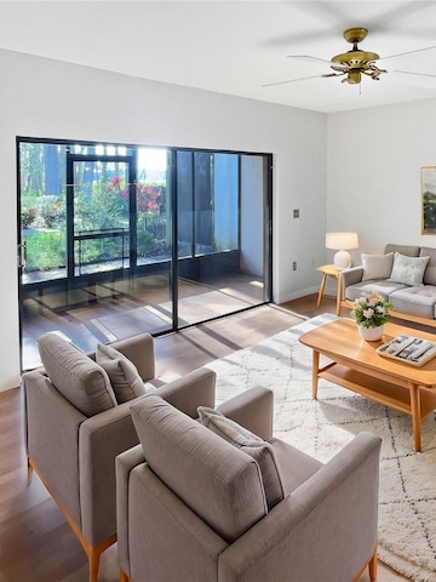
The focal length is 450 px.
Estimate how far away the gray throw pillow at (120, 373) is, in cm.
224.0
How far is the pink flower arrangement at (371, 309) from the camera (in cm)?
358.4
